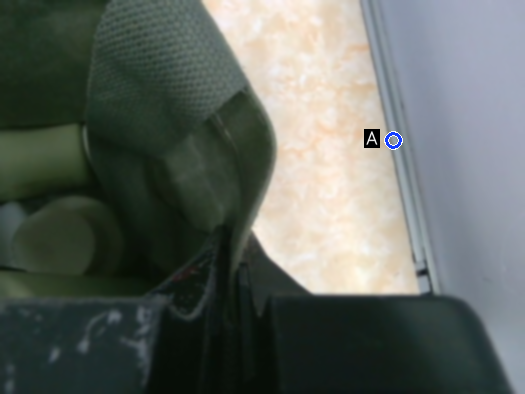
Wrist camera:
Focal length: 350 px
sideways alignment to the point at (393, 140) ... Right: 20 cm
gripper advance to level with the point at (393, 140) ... 25 cm
